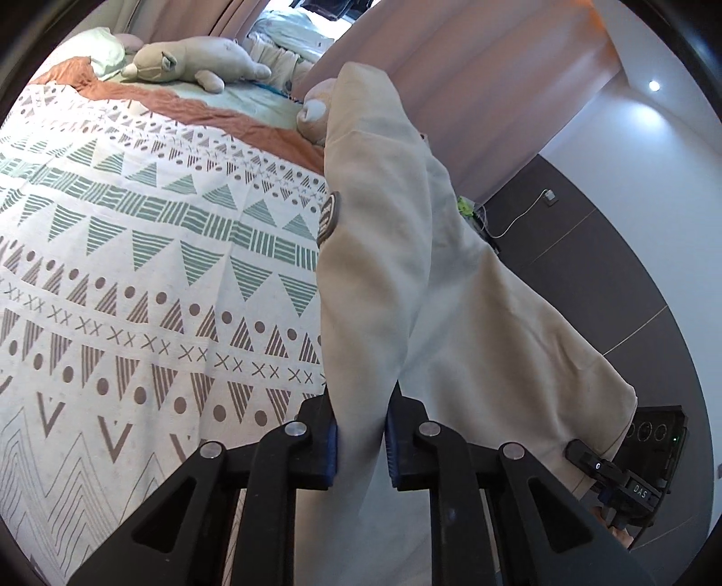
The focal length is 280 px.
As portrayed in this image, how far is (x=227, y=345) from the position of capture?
10.82 inches

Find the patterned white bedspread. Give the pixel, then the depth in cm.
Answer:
[136,280], 23.6 cm

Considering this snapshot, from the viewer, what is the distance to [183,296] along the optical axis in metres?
0.270

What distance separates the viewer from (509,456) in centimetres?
6.1

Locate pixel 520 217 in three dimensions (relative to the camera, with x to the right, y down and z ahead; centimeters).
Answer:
(101.9, -56.0, 147.1)

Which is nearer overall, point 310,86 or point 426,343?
point 426,343

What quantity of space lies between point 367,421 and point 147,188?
443mm

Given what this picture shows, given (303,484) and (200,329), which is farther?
(200,329)

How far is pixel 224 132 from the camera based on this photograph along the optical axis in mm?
491

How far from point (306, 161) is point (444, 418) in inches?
26.81

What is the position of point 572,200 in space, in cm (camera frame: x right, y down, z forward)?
(128.7, -63.2, 121.0)

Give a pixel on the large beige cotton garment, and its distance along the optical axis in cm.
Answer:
(379,253), 10.8 cm

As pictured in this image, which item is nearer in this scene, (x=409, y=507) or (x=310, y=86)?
(x=409, y=507)

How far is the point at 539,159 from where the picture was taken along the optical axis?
1.387 m

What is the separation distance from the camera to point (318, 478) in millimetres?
64

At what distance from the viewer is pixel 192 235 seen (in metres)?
0.322

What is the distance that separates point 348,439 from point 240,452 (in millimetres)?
37

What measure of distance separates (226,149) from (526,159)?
6.019 ft

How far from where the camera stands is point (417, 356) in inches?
6.16
